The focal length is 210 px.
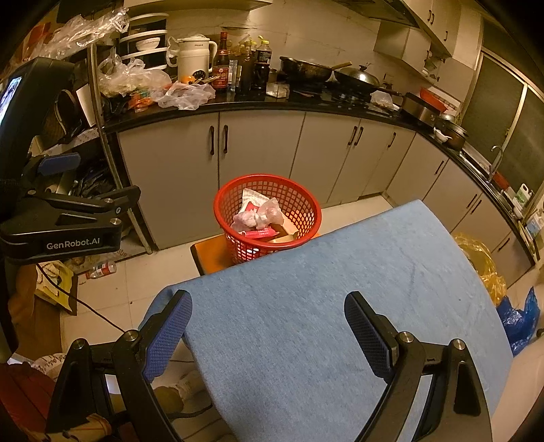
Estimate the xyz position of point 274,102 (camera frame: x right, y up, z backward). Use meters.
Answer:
(0.026, 0.524, -0.712)

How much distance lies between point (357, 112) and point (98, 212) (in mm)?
1180

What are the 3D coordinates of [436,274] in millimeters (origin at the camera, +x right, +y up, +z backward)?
(384, -91, -357)

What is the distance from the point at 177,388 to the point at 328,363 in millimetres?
765

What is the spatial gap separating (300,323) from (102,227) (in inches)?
10.12

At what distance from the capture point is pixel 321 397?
203mm

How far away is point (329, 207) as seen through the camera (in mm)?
1548

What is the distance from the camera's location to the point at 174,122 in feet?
2.027

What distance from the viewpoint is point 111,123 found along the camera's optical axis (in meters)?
0.495

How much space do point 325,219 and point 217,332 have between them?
4.363ft

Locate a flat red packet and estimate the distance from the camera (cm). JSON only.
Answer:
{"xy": [260, 234], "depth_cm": 41.7}

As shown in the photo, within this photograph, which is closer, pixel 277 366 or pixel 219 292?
pixel 277 366

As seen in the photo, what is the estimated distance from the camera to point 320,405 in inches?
7.71

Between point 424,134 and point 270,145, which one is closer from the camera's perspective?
point 270,145

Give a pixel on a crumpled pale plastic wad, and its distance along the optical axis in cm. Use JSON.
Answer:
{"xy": [265, 214], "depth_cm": 41.8}

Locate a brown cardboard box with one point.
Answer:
[289, 235]

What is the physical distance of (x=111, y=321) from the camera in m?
0.789

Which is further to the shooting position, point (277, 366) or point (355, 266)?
point (355, 266)

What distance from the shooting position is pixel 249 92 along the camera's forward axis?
28.60 inches

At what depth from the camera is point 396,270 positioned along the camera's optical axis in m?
0.348
